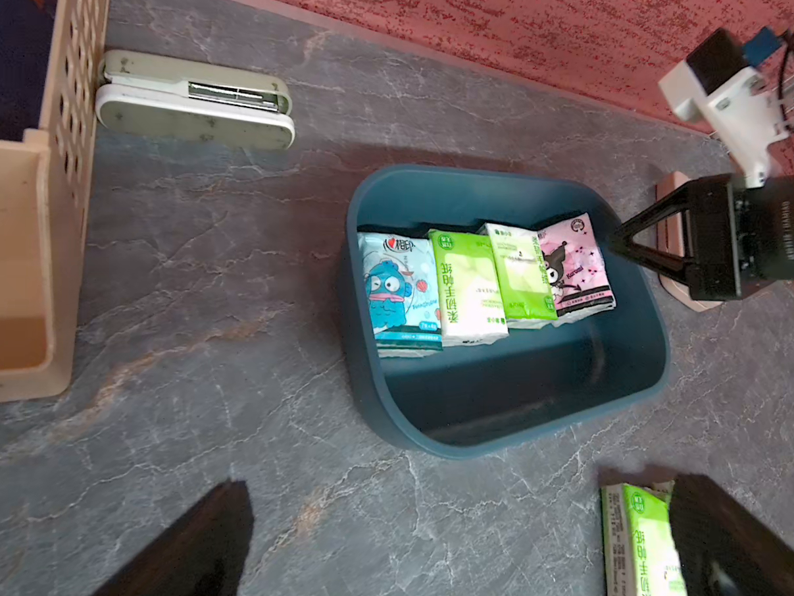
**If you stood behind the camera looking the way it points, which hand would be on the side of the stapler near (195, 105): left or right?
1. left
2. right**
1

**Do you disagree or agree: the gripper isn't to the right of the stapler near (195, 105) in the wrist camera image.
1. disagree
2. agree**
1

